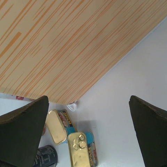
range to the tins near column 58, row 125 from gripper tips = 25.4 centimeters
